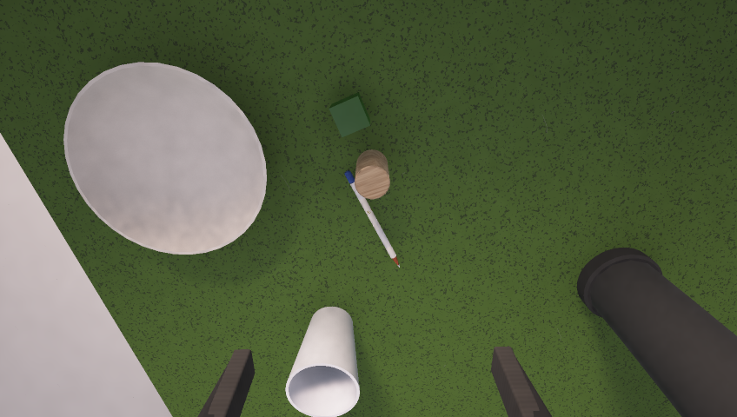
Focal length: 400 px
Distance the end effector must still advance to come level with the pen near (x=372, y=218)? Give it in cm. Roughly is fine. Tell me briefly.
Answer:
29 centimetres ahead.
In this image, how far are the gripper's fingertips from pixel (x=71, y=186)? Give it in cm. Roughly is fine. Tell me briefly.
Answer:
The fingertips are 45 centimetres from pixel (x=71, y=186).
To get my fingers lined up with the cup near (x=325, y=381), which way and how far do I move sideways? Give it in cm. Roughly is fine. Tell me briefly.
Answer:
That's 5 centimetres left.
Tell me if the bowl near (x=165, y=158) is further right than the fingers. True or false?
Answer:
false
Robot self-check: advance 10 centimetres in gripper direction; still short of the cup near (x=325, y=381)? True or false?
Answer:
true
Left or right: where is the cube near (x=349, y=115) relative to the jaws? Tell me briefly.
Answer:
From what I can see, left.
What depth would a depth sensor at the camera report for the cube near (x=349, y=115)? Give it in cm. Roughly is fine. Tell me briefly.
Answer:
That's 37 centimetres.
How far is it from the fingertips to the cylinder near (x=372, y=175)? Give it in cm. Roughly is fine. Tell me briefly.
Answer:
Something like 24 centimetres.
